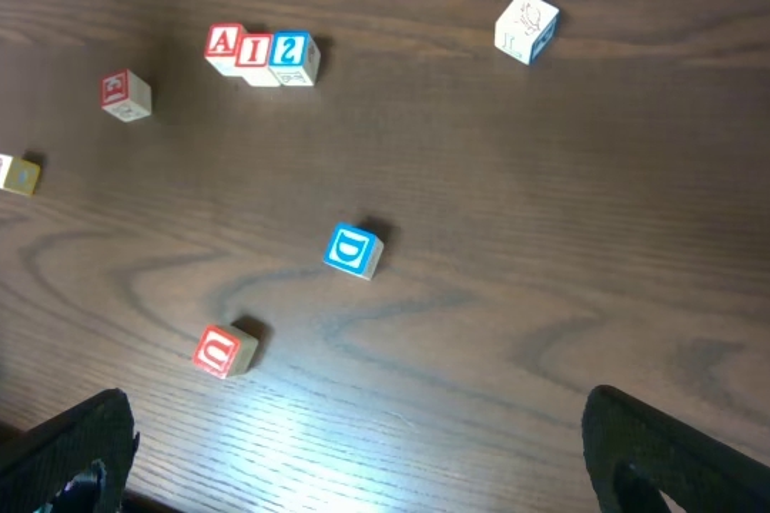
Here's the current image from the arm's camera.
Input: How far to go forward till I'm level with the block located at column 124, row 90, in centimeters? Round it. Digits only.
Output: 34
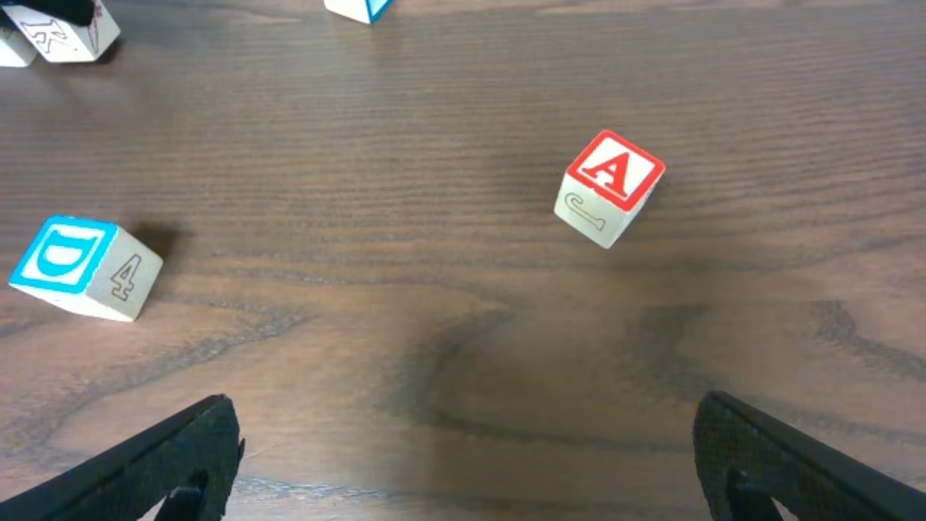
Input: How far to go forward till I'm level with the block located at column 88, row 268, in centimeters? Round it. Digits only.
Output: 8
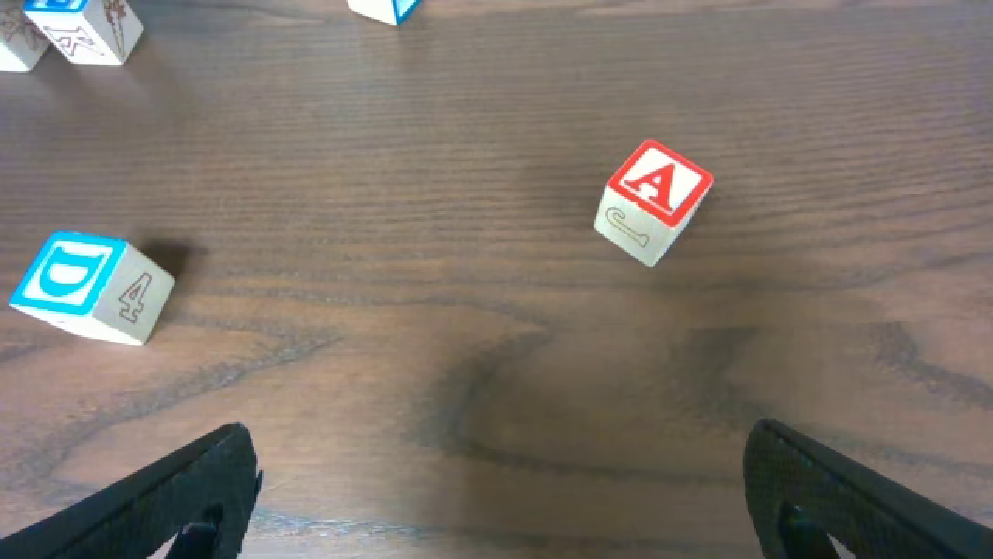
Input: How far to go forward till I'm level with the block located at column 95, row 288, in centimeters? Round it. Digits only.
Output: 8
